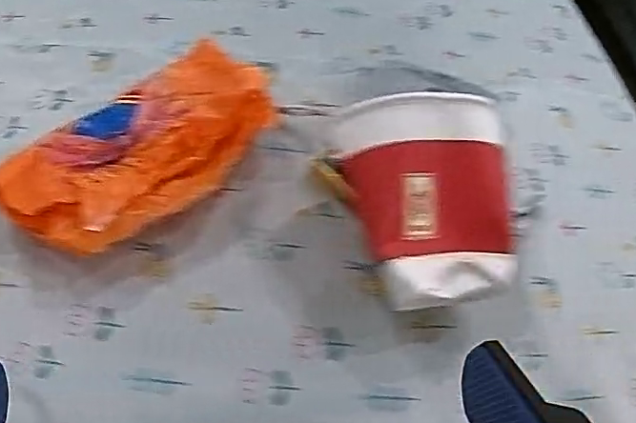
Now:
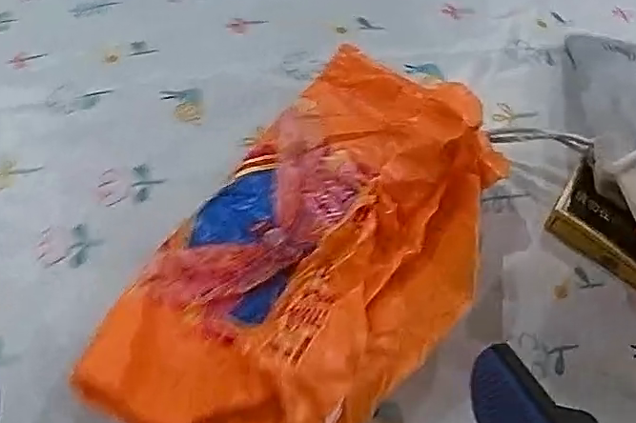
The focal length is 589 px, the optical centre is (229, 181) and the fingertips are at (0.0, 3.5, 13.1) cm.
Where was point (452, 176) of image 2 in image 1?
[237, 120]
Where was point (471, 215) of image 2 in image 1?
[243, 145]
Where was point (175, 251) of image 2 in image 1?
[62, 134]
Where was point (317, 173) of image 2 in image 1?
[161, 110]
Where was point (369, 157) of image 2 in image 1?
[193, 104]
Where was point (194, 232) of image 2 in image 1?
[76, 127]
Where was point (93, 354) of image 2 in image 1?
out of view
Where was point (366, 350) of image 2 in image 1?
[144, 196]
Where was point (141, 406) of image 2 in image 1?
[13, 198]
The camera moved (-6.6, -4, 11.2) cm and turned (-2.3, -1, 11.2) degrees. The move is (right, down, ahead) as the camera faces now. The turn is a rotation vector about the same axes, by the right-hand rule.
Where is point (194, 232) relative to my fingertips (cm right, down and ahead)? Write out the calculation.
In image 1: (76, 127)
Lens distortion: small
With the camera's turn undone = (76, 127) rotated by (2.3, 1, -11.2) degrees = (77, 133)
Shift in x = 77 - 194 = -117 px
Pixels from centre = 77 - 229 = -152 px
Depth = (focal length * move right - pixels from centre * move ahead) / shift = (589 * (-6.6) - (-152) * 11.2) / (-117) = (-3887.4 - (-1702.4)) / (-117) = -2185 / (-117) = 18.7 cm
Right of the camera = (x - centre x) * depth / focal length = (194 - 229) * 18.7 / 589 = -1.1 cm
Down from the camera = (y - centre y) * depth / focal length = (232 - 181) * 18.7 / 589 = 1.6 cm
From the fingertips = (right, down, depth) - fingertips = (-1.1, 1.6, 18.7) - (0.0, 3.5, 13.1) = (-1.1, -1.9, 5.6) cm
Would closing now pinch that exact spot? no
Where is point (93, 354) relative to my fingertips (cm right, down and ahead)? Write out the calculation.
In image 1: out of view, so can't triangulate
Depth ~ 14.5 cm
Right of the camera ~ -3.5 cm
Down from the camera ~ 4.5 cm
From the fingertips = (right, down, depth) - fingertips = (-3.5, 4.5, 14.5) - (0.0, 3.5, 13.1) = (-3.5, 1.0, 1.4) cm
Would closing now pinch that exact spot? maybe
